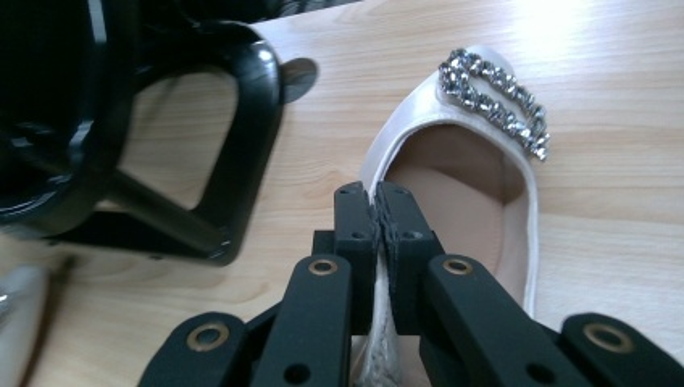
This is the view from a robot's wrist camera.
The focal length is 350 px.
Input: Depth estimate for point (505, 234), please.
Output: Roughly 6.3 inches
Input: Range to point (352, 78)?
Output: Roughly 10.2 inches
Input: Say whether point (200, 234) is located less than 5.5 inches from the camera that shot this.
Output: No
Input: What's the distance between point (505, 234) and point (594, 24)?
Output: Roughly 5.8 inches
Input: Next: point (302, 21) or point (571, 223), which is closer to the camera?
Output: Point (571, 223)
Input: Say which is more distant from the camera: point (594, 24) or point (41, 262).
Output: Point (41, 262)
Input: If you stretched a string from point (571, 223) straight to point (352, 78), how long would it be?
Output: Roughly 6.7 inches
